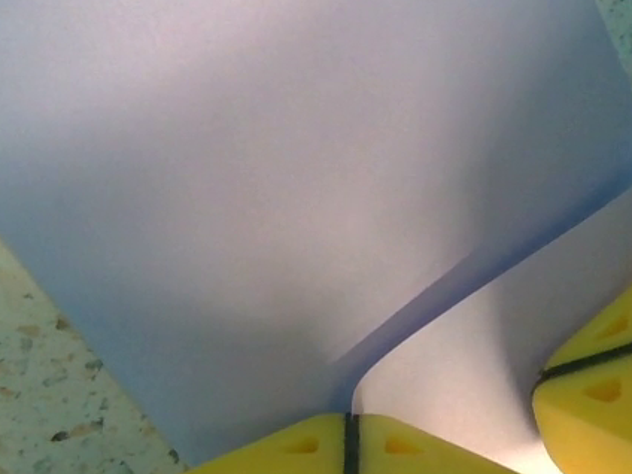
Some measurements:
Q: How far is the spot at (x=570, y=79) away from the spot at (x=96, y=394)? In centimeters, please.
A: 9 centimeters
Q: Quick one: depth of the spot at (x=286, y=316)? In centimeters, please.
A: 9 centimeters
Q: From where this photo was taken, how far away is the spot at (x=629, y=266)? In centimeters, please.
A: 11 centimeters
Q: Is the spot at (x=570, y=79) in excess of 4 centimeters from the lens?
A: yes
